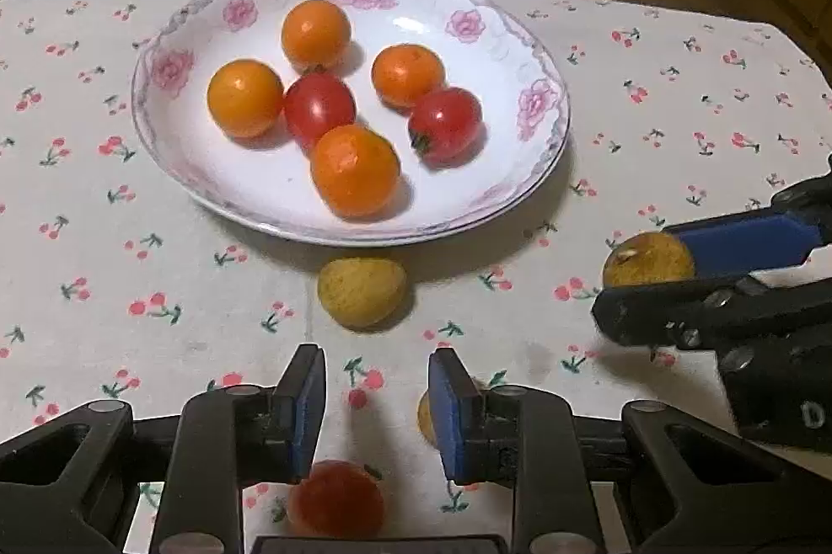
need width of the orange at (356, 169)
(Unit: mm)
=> 33 mm
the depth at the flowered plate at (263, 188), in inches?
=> 9.7 in
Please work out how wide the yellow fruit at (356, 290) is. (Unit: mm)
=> 30 mm
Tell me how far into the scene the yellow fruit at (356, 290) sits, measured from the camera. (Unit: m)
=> 0.206 m
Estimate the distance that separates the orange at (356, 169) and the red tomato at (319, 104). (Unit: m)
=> 0.039 m
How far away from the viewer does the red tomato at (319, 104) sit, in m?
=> 0.245 m
